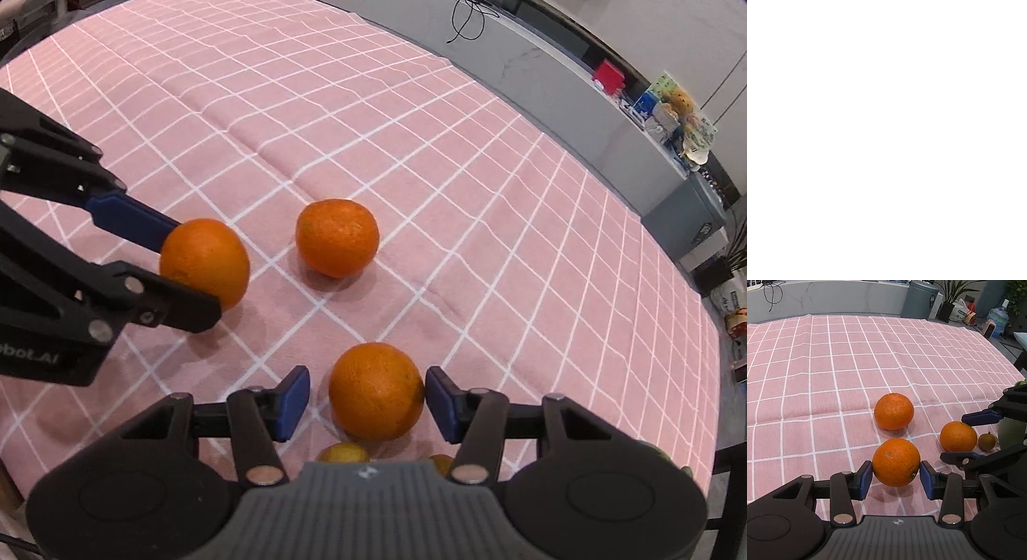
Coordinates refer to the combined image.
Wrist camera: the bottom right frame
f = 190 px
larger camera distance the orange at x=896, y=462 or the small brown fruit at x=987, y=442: small brown fruit
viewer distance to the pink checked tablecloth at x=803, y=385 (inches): 9
